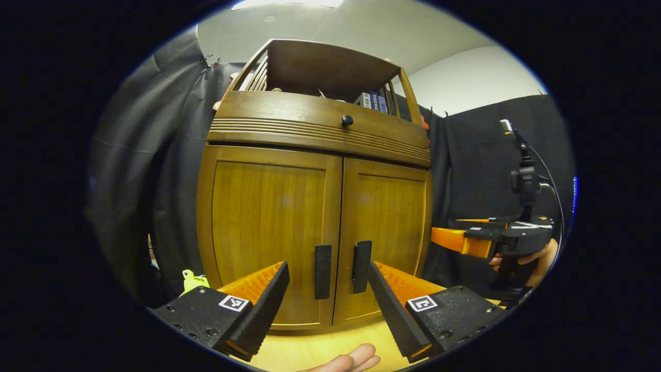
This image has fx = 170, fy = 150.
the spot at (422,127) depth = 40.2 centimeters
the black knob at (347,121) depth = 30.0 centimeters
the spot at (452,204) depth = 96.2 centimeters
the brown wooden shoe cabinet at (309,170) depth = 28.6 centimeters
